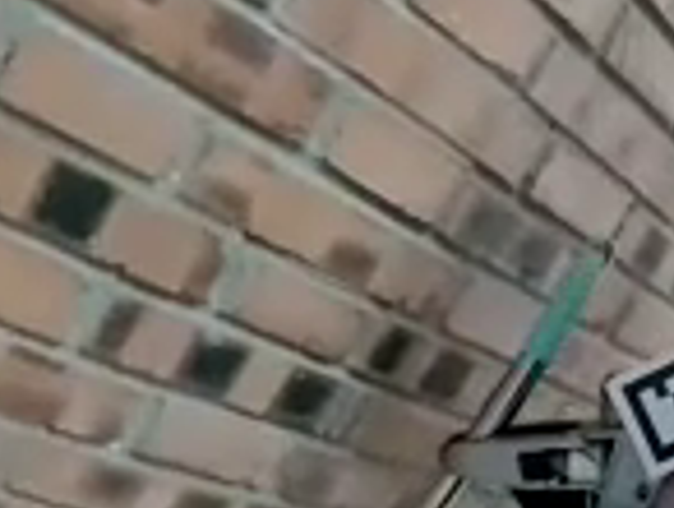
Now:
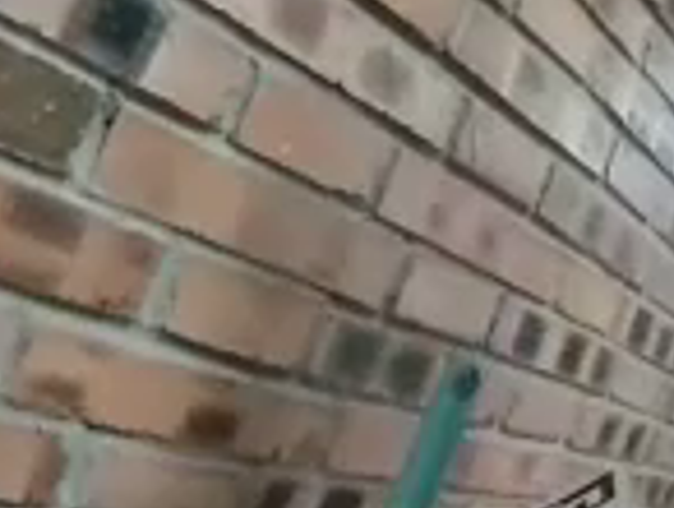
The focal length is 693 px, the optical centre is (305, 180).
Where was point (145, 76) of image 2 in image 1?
out of view
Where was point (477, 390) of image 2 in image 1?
[594, 290]
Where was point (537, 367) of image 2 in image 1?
[653, 284]
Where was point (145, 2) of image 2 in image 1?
out of view
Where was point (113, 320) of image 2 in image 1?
[284, 144]
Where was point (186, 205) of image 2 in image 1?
[363, 52]
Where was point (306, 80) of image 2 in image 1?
out of view
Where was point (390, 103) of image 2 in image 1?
out of view
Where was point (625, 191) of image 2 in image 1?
out of view
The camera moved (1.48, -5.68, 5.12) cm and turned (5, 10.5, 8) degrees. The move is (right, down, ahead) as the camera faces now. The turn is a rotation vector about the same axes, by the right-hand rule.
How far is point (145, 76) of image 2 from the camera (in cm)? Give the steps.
Same point in image 1: out of view, so can't triangulate
Depth: about 36.6 cm
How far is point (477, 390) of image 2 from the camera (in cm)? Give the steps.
Same point in image 1: (594, 290)
Lens distortion: too large to triangulate
Depth: about 56.9 cm
